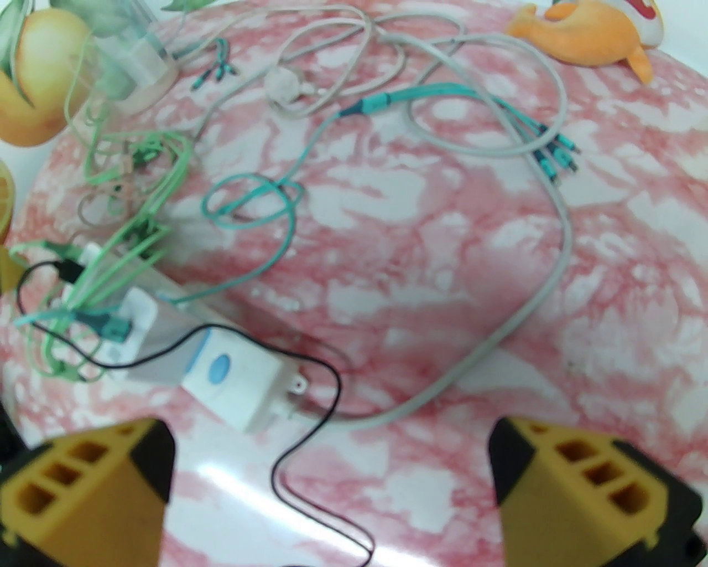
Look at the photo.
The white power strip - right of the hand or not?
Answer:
No
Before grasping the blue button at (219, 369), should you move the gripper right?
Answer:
No
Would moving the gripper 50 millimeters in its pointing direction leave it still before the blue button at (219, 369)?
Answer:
Yes
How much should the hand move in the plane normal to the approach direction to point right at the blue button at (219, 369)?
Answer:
Left 67 millimeters, down 59 millimeters
